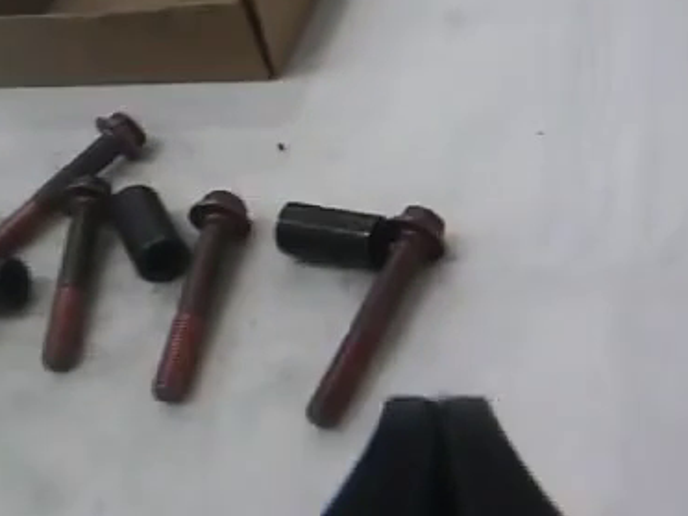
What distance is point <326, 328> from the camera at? 27.7 centimeters.
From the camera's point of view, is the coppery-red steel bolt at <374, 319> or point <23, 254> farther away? Point <23, 254>.
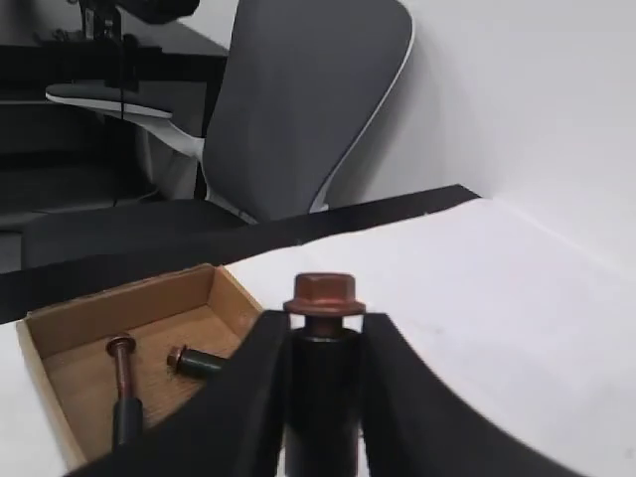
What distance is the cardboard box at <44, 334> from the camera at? 35.2 centimeters.
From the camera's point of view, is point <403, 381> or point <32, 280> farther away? Point <32, 280>.
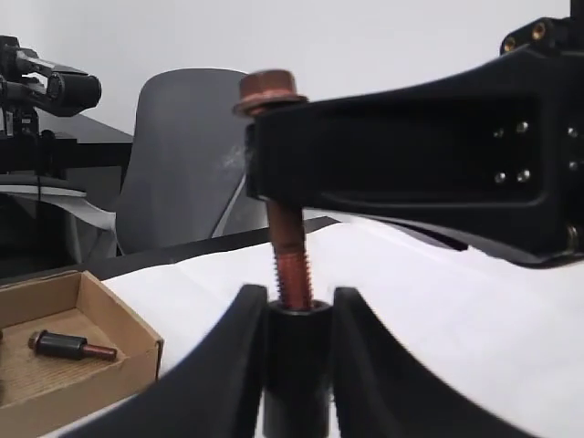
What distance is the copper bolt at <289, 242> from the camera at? 11.2 centimeters.
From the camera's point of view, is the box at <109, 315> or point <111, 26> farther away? Point <111, 26>.
